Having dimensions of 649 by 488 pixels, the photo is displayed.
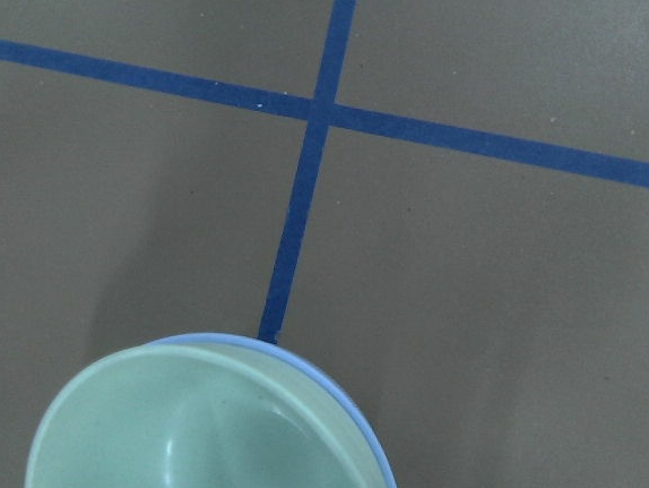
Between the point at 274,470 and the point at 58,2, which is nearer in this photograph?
the point at 274,470

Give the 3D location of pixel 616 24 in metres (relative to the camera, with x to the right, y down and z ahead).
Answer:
(0.121, -0.091, 0.215)

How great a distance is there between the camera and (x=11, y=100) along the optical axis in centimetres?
26.0

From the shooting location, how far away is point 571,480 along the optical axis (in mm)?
213

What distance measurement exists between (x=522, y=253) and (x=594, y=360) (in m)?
0.05

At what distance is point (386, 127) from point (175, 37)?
0.355ft

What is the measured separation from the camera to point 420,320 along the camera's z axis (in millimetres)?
225

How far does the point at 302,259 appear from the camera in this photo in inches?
9.21

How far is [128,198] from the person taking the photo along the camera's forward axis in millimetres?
248

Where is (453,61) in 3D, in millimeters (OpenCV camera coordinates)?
(56, -79, 226)

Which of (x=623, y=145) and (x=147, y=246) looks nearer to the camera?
(x=623, y=145)

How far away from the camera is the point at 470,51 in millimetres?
225

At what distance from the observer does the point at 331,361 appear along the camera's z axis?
0.23 metres

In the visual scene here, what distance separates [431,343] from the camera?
0.22 metres

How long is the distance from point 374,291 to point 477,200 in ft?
0.19

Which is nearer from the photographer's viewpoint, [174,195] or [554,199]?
[554,199]

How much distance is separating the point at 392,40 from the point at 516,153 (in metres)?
0.07

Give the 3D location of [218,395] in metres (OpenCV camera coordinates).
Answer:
(-0.042, 0.060, 0.207)

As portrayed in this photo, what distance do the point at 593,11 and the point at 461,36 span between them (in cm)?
5.4

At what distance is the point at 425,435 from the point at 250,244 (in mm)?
114

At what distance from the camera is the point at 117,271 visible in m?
0.25
